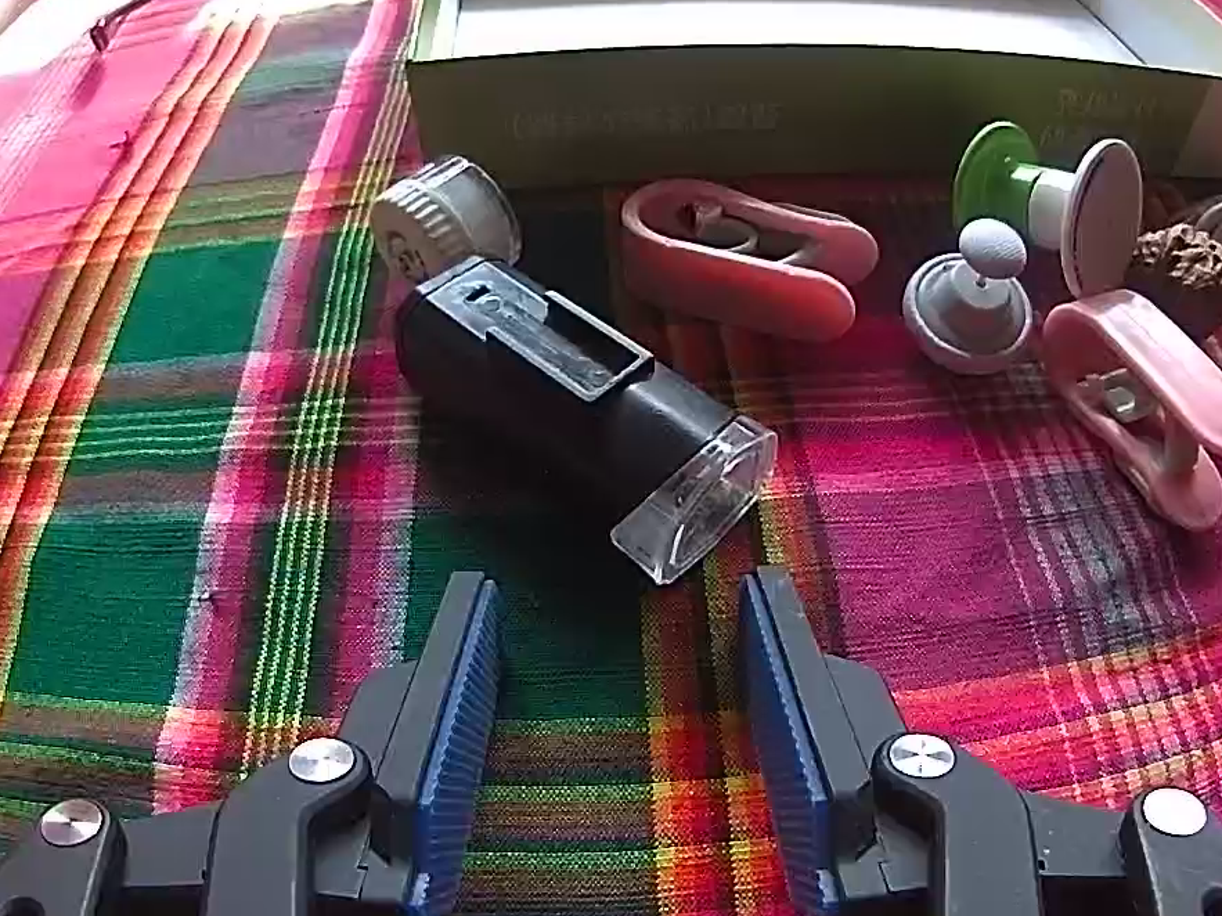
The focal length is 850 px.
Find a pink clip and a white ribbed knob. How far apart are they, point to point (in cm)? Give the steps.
Pink clip: pixel (742, 256), depth ≈ 15.5 cm
White ribbed knob: pixel (439, 219), depth ≈ 15.4 cm
Offset across the image ≈ 5.6 cm
Depth offset = 15.5 - 15.4 = 0.1 cm
Straight-line distance = √(offset across the image² + depth offset²) = √(5.6² + 0.1²) = 5.6 cm
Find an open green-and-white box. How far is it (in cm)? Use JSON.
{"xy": [811, 90], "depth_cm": 18.1}
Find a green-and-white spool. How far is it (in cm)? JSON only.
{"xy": [1048, 194], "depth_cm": 15.0}
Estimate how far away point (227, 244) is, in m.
0.19
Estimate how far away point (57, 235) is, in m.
0.20
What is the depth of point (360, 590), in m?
0.13
